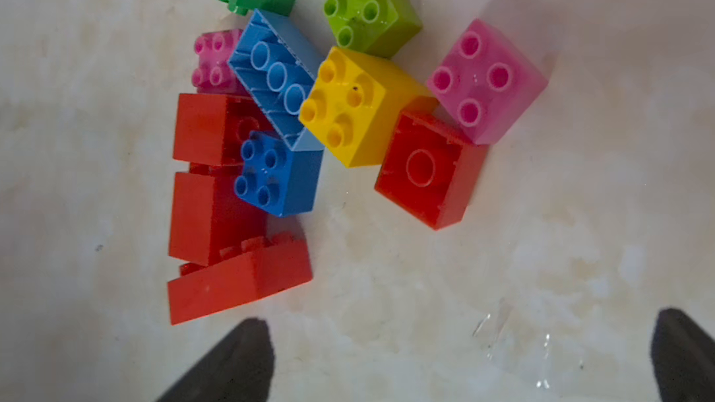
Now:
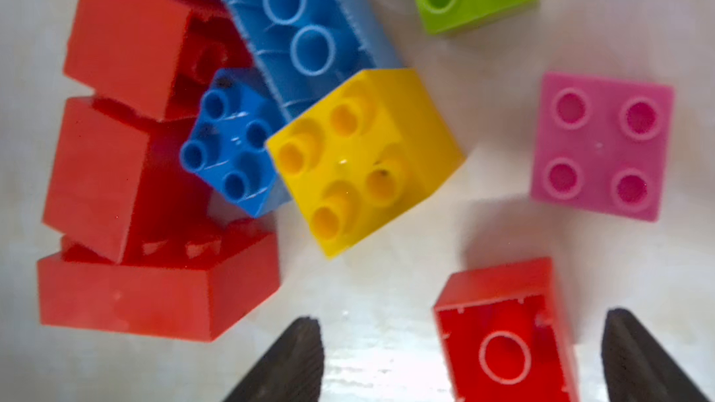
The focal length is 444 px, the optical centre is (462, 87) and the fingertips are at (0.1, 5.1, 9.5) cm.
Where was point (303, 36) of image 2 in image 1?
[289, 93]
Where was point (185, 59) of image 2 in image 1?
[229, 126]
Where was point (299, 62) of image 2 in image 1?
[286, 108]
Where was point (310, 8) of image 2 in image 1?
[291, 77]
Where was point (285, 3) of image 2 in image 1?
[277, 79]
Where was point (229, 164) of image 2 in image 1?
[260, 186]
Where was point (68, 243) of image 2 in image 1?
[183, 267]
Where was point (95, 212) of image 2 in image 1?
[193, 237]
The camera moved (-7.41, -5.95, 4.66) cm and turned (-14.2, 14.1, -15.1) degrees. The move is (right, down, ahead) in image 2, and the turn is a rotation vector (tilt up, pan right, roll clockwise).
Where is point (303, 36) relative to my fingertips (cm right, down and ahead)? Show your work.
In image 1: (289, 93)
Lens distortion: small
Corrected for the turn = (289, 93) rotated by (14.2, -14.1, 15.1) degrees = (157, -97)
Disparity in x = 157 - 303 = -146 px
Pixels from centre = 157 - 462 = -305 px
Depth = (focal length * move right - pixels from centre * move ahead) / disparity = (444 * (-7.41) - (-305) * 4.66) / (-146) = (-3290.04 - (-1421.3)) / (-146) = -1868.74 / (-146) = 12.8 cm
Right of the camera = (x - centre x) * depth / focal length = (303 - 462) * 12.8 / 444 = -4.6 cm
Down from the camera = (y - centre y) * depth / focal length = (36 - 87) * 12.8 / 444 = -1.5 cm
From the fingertips = (right, down, depth) - fingertips = (-4.6, -1.5, 12.8) - (0.1, 5.1, 9.5) = (-4.7, -6.6, 3.3) cm
Between the fingers? no
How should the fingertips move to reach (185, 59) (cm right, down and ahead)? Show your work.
In image 1: (229, 126)
Lens distortion: small
Corrected for the turn = (229, 126) rotated by (14.2, -14.1, 15.1) degrees = (69, -80)
Disparity in y = -80 - 59 = -139 px
Pixels from centre = -80 - 87 = -167 px
Depth = (focal length * move down - pixels from centre * move ahead) / disparity = (444 * (-5.95) - (-167) * 4.66) / (-139) = (-2641.8 - (-778.22)) / (-139) = -1863.58 / (-139) = 13.4 cm
Right of the camera = (x - centre x) * depth / focal length = (185 - 462) * 13.4 / 444 = -8.4 cm
Down from the camera = (y - centre y) * depth / focal length = (59 - 87) * 13.4 / 444 = -0.8 cm
From the fingertips = (right, down, depth) - fingertips = (-8.4, -0.8, 13.4) - (0.1, 5.1, 9.5) = (-8.5, -5.9, 3.9) cm
Between the fingers? no
